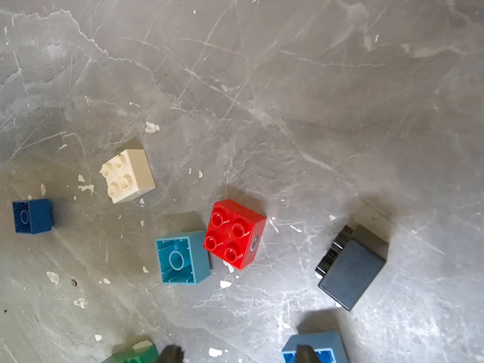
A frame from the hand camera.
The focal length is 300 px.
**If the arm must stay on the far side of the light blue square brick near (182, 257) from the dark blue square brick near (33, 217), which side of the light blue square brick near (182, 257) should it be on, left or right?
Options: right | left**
right

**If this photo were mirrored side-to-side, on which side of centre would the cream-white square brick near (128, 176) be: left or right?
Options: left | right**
right

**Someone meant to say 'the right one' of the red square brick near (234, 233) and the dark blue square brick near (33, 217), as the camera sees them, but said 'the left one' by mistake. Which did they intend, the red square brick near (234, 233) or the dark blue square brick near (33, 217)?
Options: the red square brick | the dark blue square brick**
the red square brick

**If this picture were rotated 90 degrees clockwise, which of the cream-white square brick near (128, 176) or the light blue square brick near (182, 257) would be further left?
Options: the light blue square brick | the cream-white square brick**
the light blue square brick

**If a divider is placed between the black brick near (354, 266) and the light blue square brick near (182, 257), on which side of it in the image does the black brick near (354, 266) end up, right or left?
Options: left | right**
right

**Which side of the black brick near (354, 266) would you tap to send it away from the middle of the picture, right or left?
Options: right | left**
left

